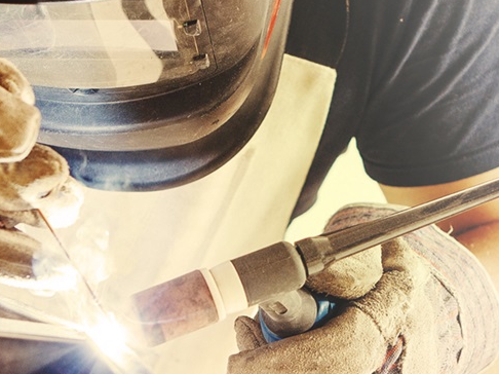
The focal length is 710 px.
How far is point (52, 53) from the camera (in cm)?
40.4
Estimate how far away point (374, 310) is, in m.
0.397
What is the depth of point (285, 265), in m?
0.340
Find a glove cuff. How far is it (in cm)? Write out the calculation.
Location: (466, 300)
Edge pixels: (440, 229), (486, 368)
Apparent size = sqrt((486 - 440)**2 + (368 - 229)**2) = 146 px
Physical size ~ 10.0 cm
Distance = focal length * physical size / apparent size = 710 * 10.0 / 146 = 48.6 cm
